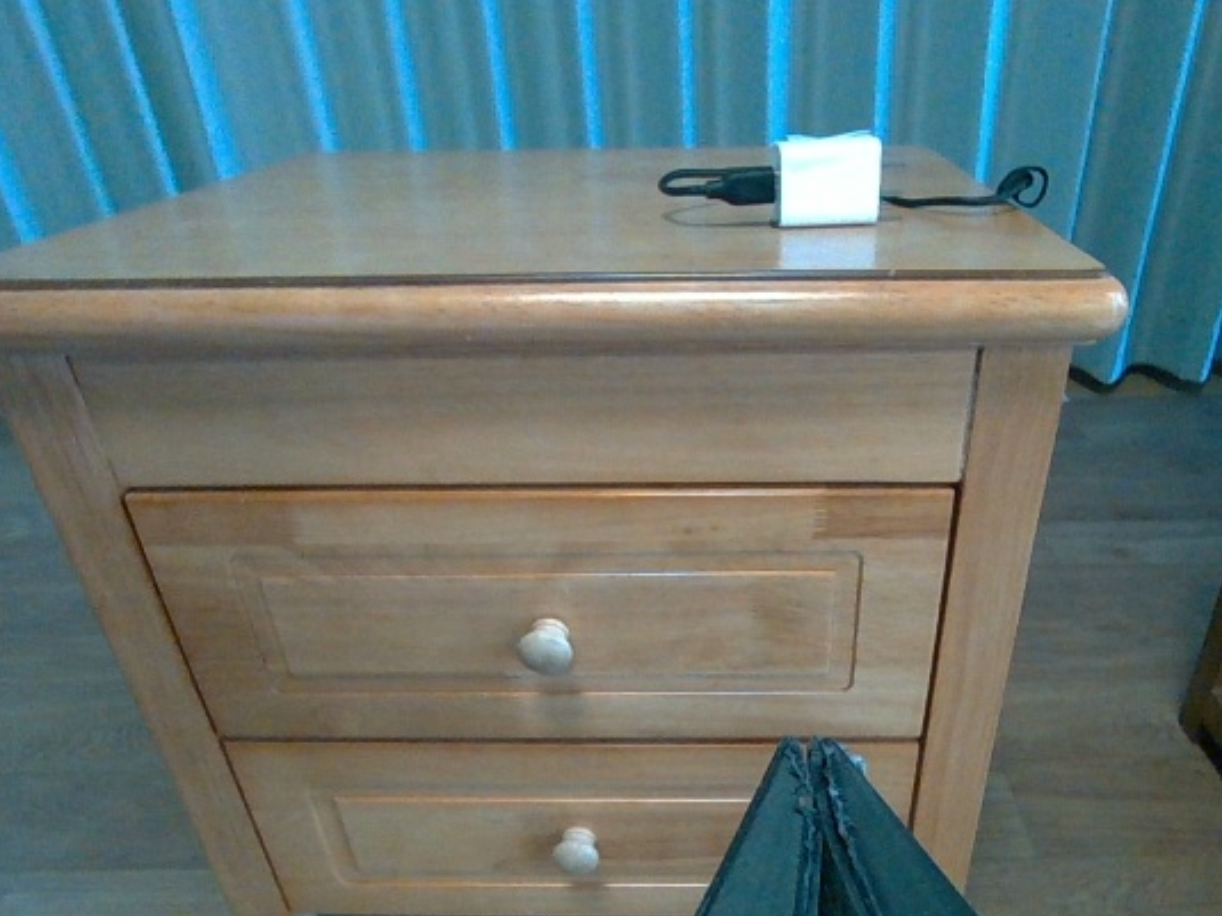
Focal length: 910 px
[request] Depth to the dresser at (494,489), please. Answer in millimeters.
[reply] 398 mm
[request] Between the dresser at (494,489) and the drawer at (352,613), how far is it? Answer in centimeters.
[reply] 9.9 cm
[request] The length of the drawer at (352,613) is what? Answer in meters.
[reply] 0.362 m
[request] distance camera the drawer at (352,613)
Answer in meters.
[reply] 0.429 m
